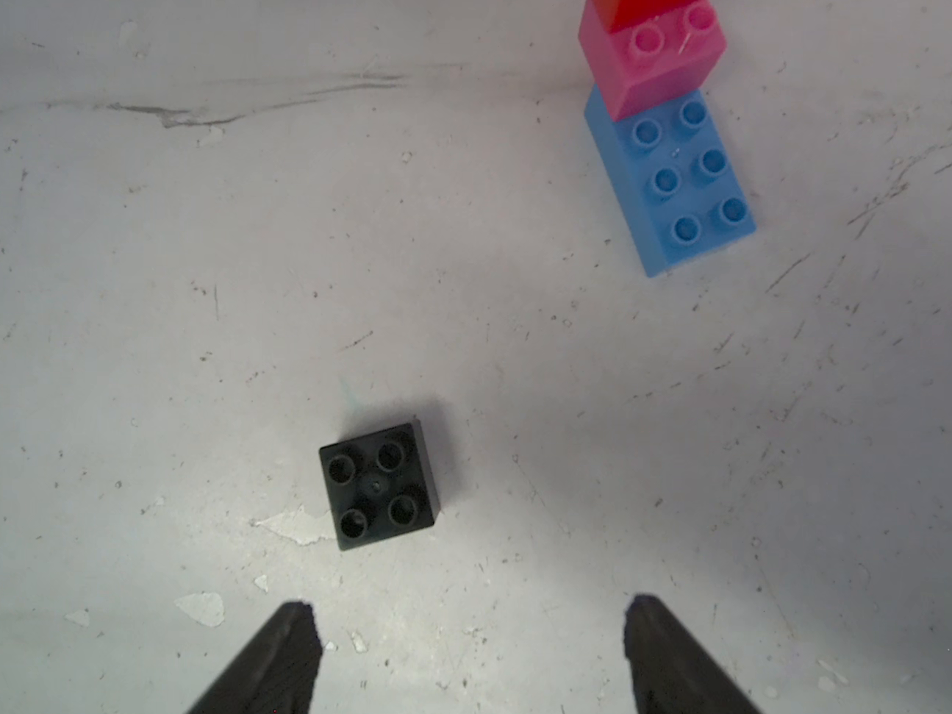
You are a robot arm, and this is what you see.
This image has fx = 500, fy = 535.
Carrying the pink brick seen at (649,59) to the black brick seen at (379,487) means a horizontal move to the left in the frame.
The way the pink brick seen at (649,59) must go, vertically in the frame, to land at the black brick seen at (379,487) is down.
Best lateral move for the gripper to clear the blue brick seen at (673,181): left.
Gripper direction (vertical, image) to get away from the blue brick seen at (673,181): down.
